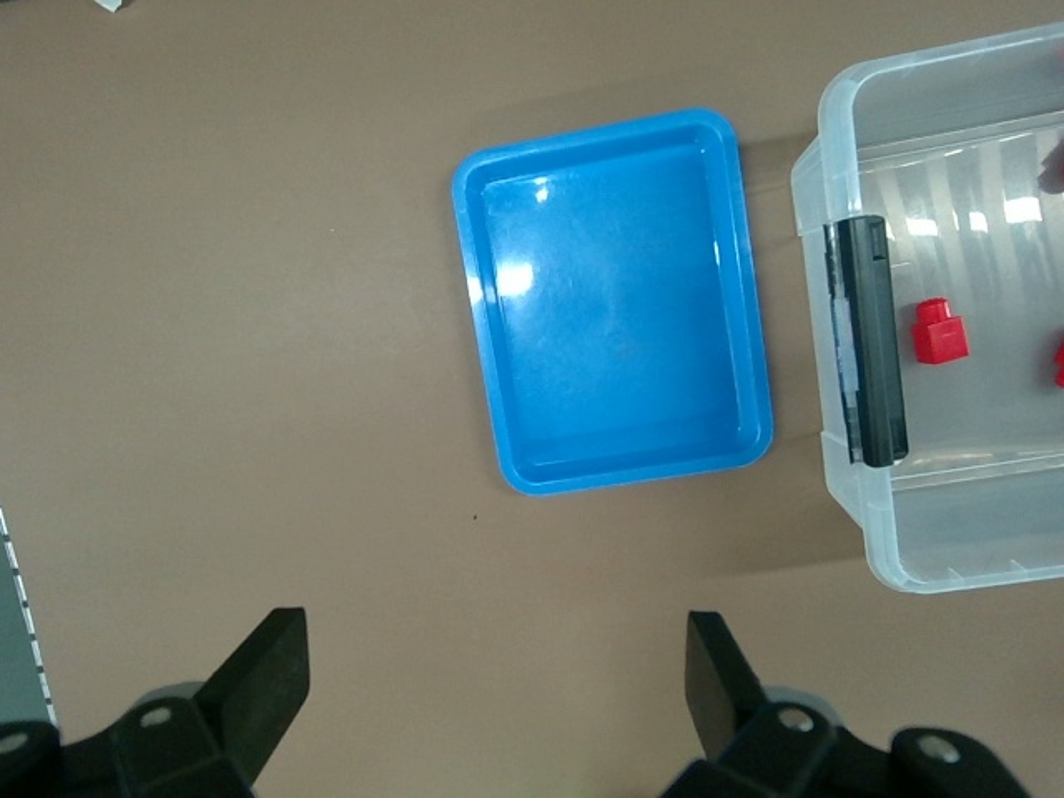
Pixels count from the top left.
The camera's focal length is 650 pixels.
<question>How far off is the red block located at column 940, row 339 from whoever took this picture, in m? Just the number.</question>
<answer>0.58</answer>
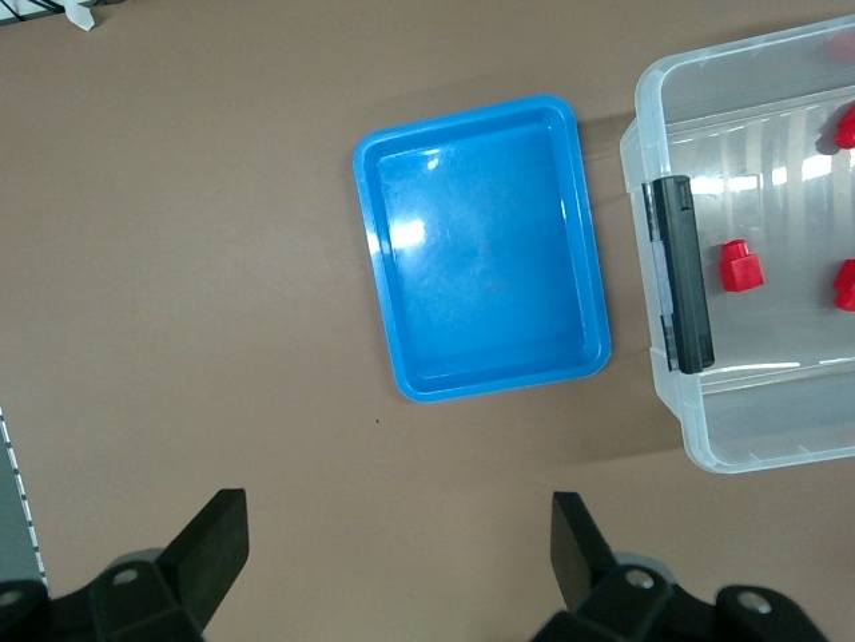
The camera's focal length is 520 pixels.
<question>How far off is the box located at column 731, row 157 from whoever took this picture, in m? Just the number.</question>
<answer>0.61</answer>
